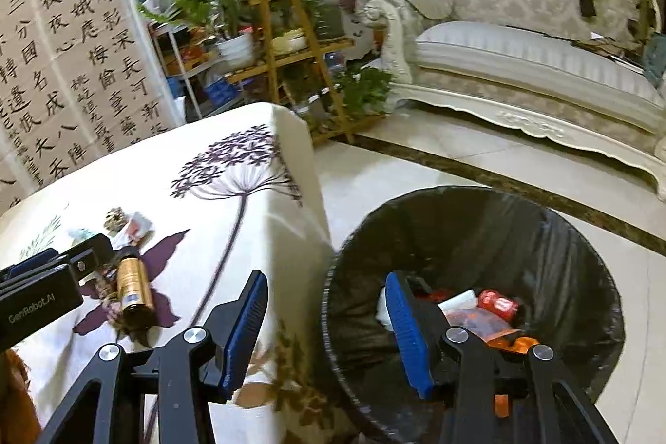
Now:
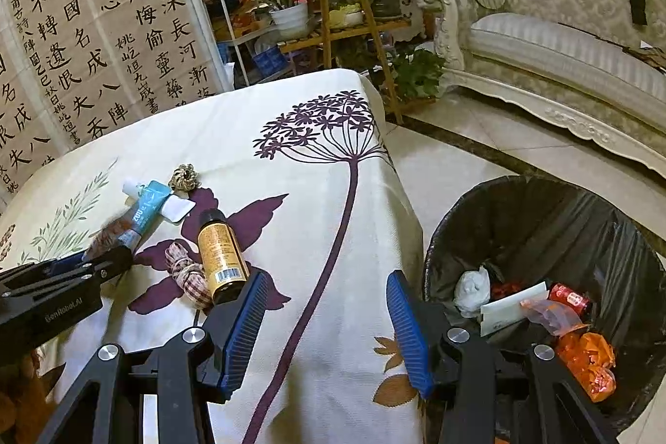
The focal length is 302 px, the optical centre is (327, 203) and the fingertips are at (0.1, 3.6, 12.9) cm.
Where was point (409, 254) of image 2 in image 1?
[308, 276]
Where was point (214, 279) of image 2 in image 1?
[123, 302]
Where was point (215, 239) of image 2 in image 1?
[127, 270]
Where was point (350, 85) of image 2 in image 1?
[261, 119]
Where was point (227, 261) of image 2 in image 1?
[133, 288]
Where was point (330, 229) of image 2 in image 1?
[217, 258]
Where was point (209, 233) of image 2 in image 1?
[124, 265]
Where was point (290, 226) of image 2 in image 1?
[189, 257]
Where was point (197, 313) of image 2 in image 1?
[118, 333]
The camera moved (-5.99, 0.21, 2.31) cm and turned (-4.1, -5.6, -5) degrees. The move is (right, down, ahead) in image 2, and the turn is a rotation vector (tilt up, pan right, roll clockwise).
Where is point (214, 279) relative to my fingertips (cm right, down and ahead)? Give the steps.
Match in image 1: (123, 302)
Lens distortion: too large to triangulate
Estimated depth ≈ 13.9 cm
Right of the camera ≈ -5.6 cm
Down from the camera ≈ 3.7 cm
From the fingertips = (right, down, depth) - fingertips = (-5.6, 3.7, 13.9) - (0.1, 3.6, 12.9) = (-5.7, 0.1, 1.0) cm
Would closing now pinch that exact spot? no
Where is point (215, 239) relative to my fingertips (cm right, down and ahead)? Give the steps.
Match in image 1: (127, 270)
Lens distortion: too large to triangulate
Estimated depth ≈ 16.0 cm
Right of the camera ≈ -6.3 cm
Down from the camera ≈ 2.0 cm
From the fingertips = (right, down, depth) - fingertips = (-6.3, 2.0, 16.0) - (0.1, 3.6, 12.9) = (-6.4, -1.6, 3.1) cm
Would closing now pinch that exact spot? no
